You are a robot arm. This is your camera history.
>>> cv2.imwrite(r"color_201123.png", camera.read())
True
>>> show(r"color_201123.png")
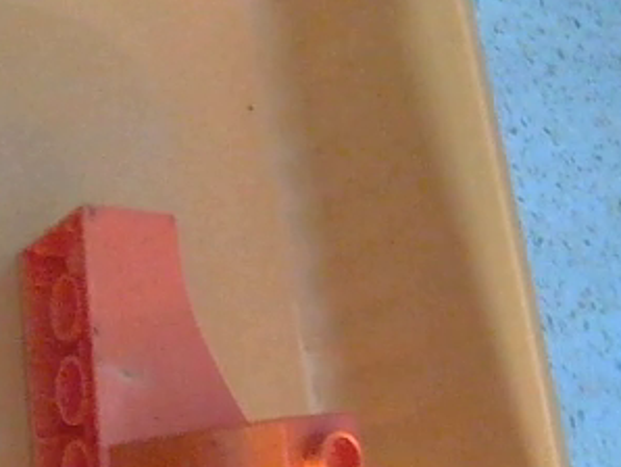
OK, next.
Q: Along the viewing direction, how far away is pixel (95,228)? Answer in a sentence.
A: Seen from the camera, pixel (95,228) lies at a depth of 15.2 cm.
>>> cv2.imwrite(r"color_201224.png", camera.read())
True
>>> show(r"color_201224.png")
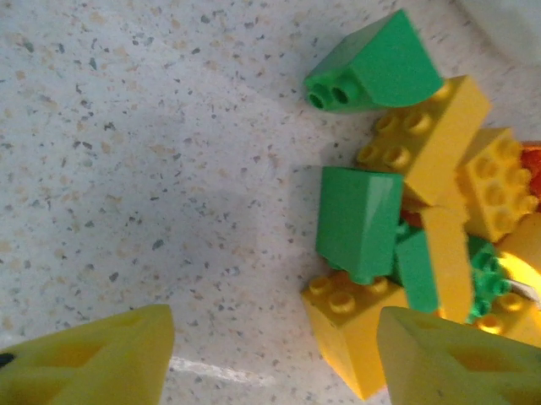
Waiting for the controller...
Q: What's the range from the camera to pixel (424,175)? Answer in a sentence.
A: Seen from the camera, pixel (424,175) lies at a depth of 12.2 cm.
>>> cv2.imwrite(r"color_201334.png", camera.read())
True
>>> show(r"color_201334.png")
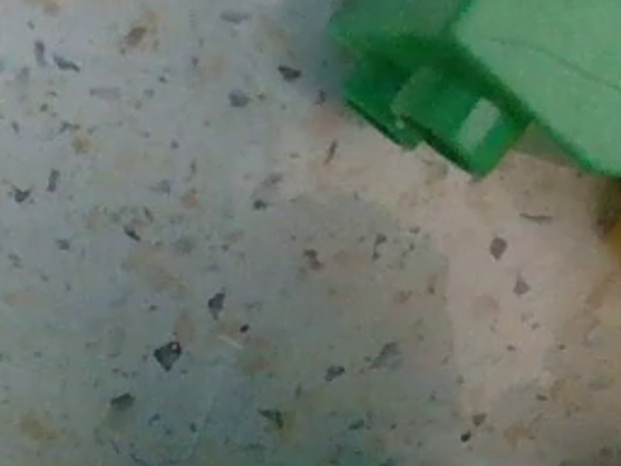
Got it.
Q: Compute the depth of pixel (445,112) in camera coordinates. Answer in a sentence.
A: The estimated depth of pixel (445,112) from the camera is 6.9 cm.
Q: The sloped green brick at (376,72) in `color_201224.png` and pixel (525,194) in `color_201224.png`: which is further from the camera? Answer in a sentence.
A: Of the sloped green brick at (376,72) in `color_201224.png` and pixel (525,194) in `color_201224.png`, the more distant from the viewpoint is pixel (525,194) in `color_201224.png`.
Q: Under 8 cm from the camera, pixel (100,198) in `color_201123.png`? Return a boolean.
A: False
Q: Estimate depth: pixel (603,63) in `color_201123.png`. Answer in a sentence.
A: In camera coordinates, pixel (603,63) in `color_201123.png` has a depth of 37.6 cm.
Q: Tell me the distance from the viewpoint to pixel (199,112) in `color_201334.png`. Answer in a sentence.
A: From where the picture was taken, pixel (199,112) in `color_201334.png` is about 9.1 cm away.
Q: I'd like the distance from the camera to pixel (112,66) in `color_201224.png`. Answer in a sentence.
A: In camera coordinates, pixel (112,66) in `color_201224.png` has a depth of 10.6 cm.
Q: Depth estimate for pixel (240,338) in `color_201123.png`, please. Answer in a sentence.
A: The distance between the lens and pixel (240,338) in `color_201123.png` is 20.6 cm.
